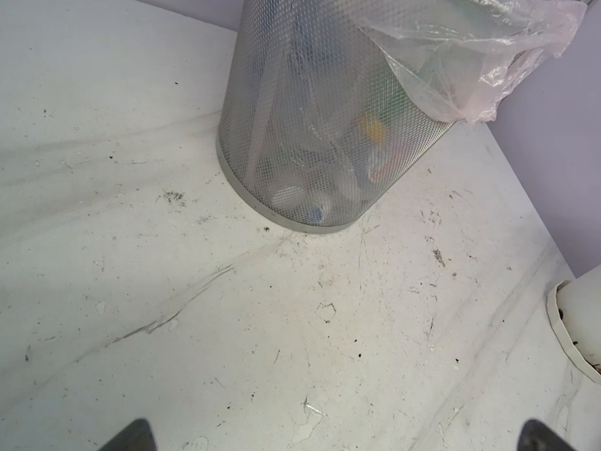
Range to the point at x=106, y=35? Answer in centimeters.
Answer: 47.0 cm
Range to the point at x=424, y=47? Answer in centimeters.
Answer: 22.8 cm
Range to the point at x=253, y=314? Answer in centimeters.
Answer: 35.2 cm
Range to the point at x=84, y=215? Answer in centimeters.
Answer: 34.3 cm
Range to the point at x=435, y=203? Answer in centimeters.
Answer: 56.7 cm
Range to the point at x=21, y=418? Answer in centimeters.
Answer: 25.5 cm
